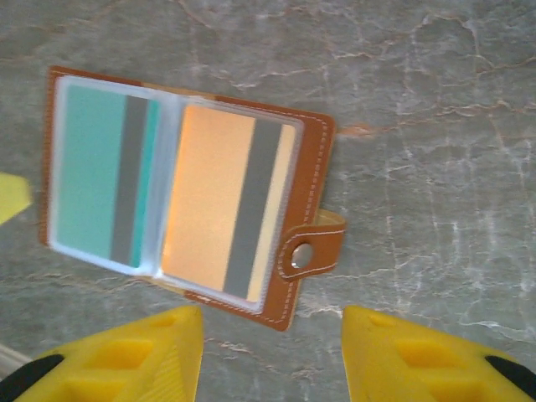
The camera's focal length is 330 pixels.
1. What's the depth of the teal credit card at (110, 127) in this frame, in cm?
roughly 16.3 cm
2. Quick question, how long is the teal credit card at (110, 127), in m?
roughly 0.087 m
